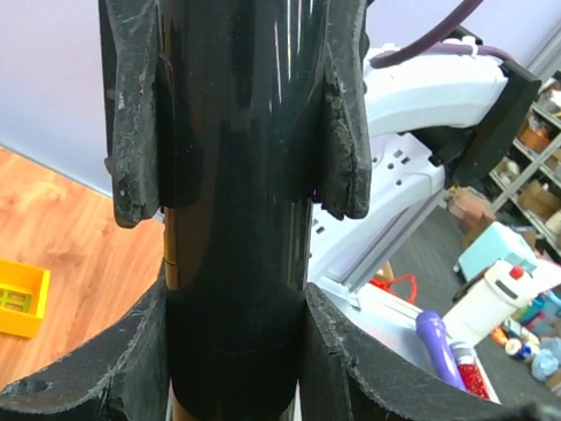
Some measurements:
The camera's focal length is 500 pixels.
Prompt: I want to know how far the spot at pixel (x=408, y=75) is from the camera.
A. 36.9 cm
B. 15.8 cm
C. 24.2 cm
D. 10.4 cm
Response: A

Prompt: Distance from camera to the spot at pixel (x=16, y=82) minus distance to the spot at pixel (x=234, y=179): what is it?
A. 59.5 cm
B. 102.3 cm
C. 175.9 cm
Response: A

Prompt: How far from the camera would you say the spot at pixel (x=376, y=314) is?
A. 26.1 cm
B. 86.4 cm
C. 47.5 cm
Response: B

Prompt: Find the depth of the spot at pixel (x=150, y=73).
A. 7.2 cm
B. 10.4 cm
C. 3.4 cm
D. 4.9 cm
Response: B

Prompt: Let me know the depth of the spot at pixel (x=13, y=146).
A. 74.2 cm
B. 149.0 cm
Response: A

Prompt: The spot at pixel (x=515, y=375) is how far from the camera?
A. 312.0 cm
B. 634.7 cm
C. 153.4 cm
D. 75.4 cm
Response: A

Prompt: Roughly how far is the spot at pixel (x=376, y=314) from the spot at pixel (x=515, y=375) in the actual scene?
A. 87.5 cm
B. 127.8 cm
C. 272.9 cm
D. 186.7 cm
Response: C

